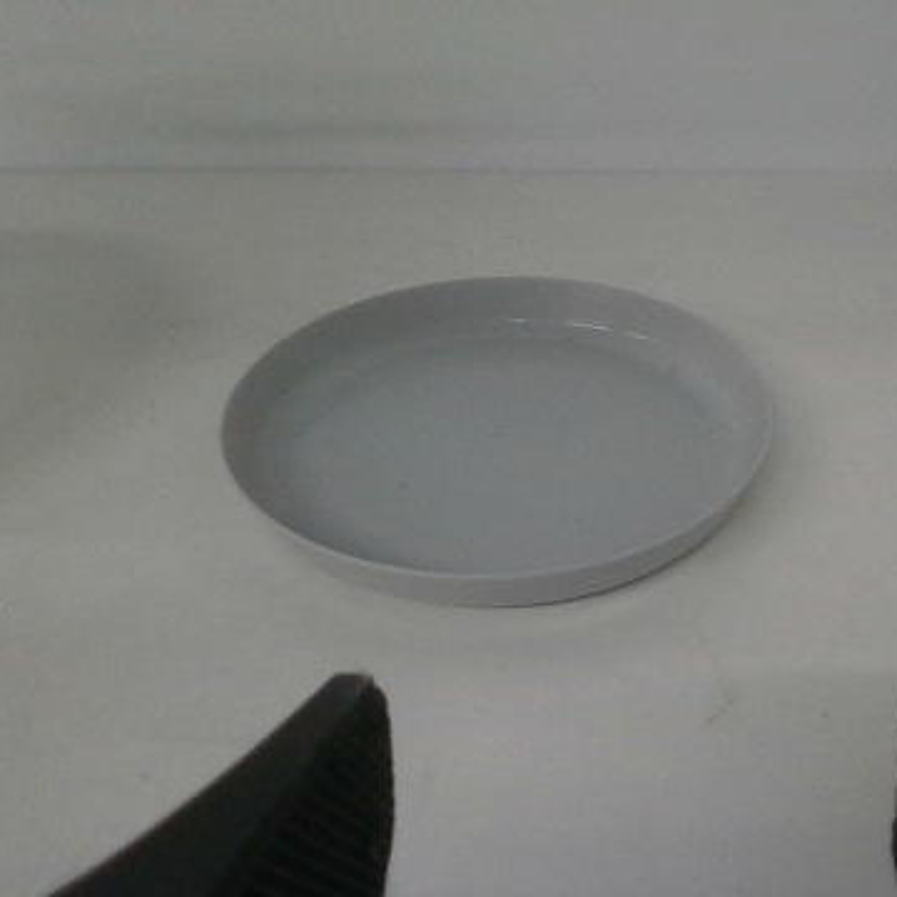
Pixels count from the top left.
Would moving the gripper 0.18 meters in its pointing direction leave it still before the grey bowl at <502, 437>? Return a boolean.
True

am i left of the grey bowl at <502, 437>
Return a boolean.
False

